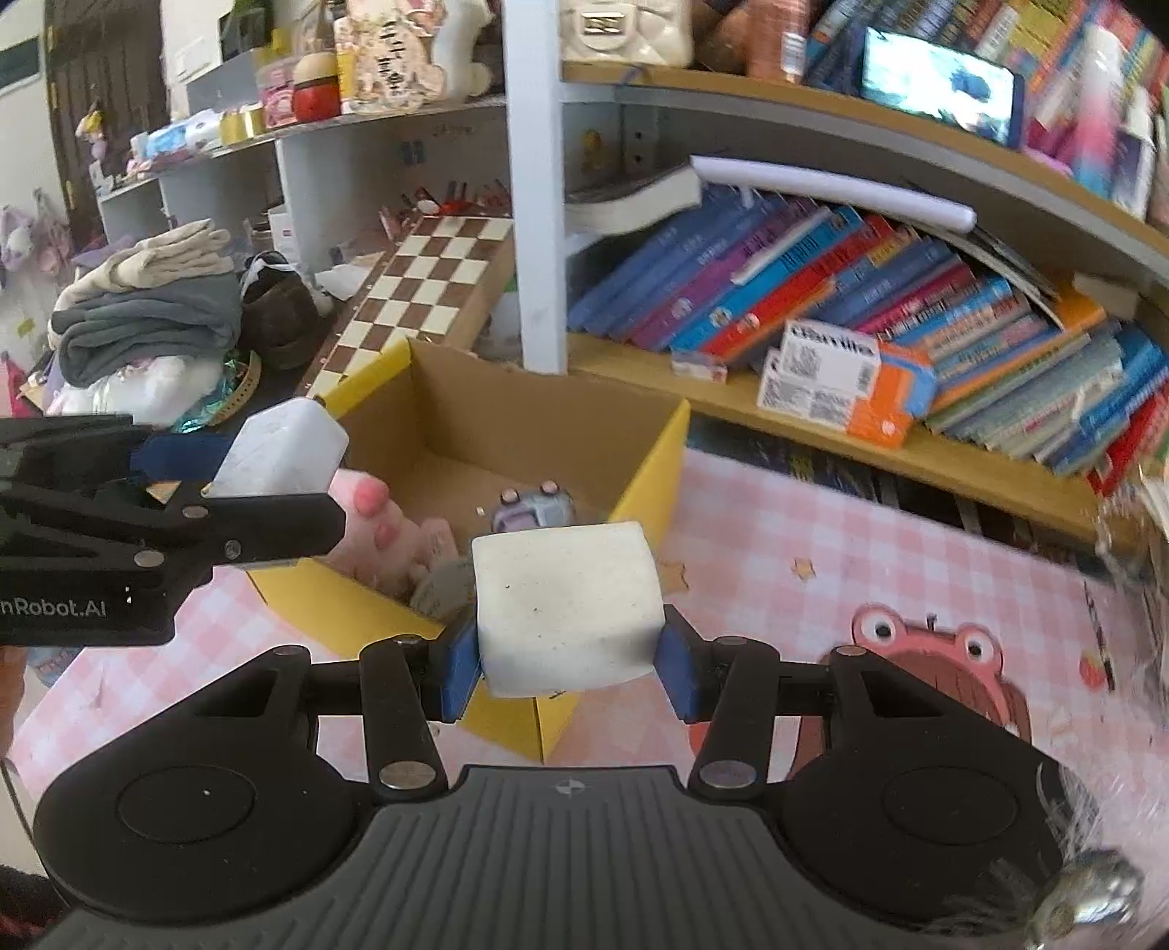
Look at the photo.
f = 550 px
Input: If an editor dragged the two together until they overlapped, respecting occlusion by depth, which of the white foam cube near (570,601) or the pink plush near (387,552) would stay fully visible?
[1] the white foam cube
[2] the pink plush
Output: 1
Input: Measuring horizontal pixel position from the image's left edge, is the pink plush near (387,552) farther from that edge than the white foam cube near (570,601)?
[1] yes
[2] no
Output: 2
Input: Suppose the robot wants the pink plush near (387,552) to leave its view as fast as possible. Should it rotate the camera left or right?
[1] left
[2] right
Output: 2
